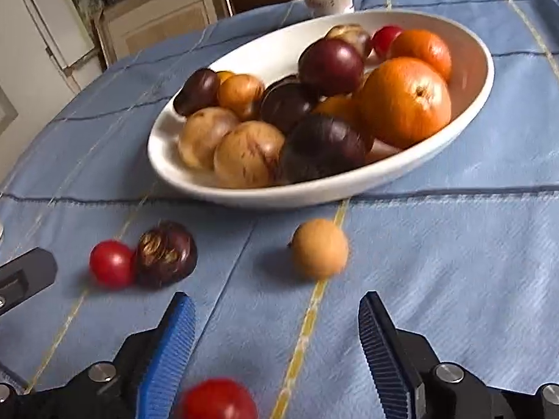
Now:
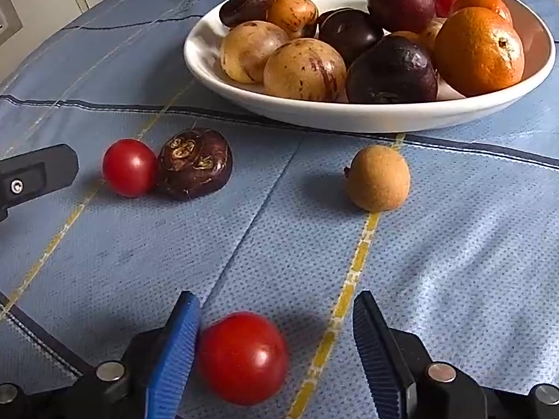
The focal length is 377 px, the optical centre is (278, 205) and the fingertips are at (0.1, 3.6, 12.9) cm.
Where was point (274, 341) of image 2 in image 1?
[241, 398]
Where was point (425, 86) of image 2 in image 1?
[349, 155]
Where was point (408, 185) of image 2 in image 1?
[347, 251]
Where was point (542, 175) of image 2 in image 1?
[488, 209]
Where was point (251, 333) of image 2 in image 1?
[221, 393]
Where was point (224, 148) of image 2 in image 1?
[187, 239]
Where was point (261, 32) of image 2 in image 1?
[208, 121]
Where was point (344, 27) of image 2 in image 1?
[281, 104]
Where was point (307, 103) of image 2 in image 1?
[245, 192]
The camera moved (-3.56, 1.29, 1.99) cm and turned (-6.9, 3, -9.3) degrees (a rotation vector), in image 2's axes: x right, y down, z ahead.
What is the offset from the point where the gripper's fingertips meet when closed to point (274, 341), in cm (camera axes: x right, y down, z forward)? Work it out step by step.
Same point in image 1: (241, 398)
Lens distortion: too large to triangulate
Depth by eye ~ 11.1 cm
Right of the camera ~ -0.1 cm
Down from the camera ~ 4.2 cm
From the fingertips = (right, down, depth) - fingertips = (-0.1, 4.2, 11.1) - (0.1, 3.6, 12.9) = (-0.2, 0.6, -1.8) cm
Would closing now pinch that exact spot? yes
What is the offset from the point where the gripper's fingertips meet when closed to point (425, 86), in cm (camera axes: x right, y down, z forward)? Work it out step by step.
Same point in image 1: (349, 155)
Lens distortion: too large to triangulate
Depth by eye ~ 14.8 cm
Right of the camera ~ 6.3 cm
Down from the camera ~ -5.1 cm
From the fingertips = (right, down, depth) - fingertips = (6.3, -5.1, 14.8) - (0.1, 3.6, 12.9) = (6.2, -8.7, 1.9) cm
Would closing now pinch that exact spot? no
